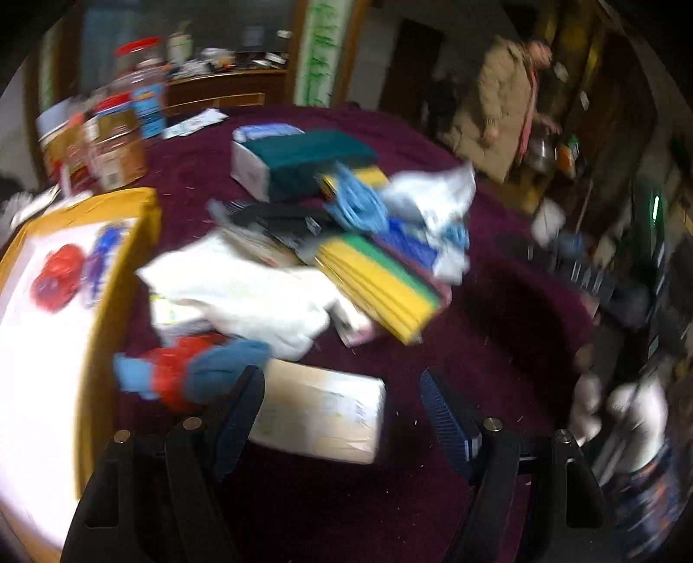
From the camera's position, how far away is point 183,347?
120 millimetres

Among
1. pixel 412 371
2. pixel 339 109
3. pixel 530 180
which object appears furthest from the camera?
pixel 530 180

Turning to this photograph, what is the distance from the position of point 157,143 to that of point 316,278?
1.572ft

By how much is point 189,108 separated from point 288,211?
3.739 feet

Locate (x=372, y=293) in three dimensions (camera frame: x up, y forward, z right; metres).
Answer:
(0.003, 0.150, 0.017)

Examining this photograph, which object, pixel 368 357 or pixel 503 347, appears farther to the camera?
pixel 503 347

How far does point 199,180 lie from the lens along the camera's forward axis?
0.273 meters

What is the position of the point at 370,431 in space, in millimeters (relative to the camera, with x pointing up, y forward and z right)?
(-67, 122, 15)

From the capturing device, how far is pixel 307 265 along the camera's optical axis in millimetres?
167

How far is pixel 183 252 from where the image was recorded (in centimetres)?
15.4

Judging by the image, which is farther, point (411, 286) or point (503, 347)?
point (503, 347)

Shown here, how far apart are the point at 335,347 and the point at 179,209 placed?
21.9 centimetres

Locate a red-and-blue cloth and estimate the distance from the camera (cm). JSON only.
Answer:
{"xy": [191, 375], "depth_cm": 11.2}

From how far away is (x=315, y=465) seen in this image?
0.122 metres

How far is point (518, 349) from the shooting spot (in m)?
0.194

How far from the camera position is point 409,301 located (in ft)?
0.474

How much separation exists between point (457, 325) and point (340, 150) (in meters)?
0.218

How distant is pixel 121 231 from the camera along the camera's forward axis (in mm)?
155
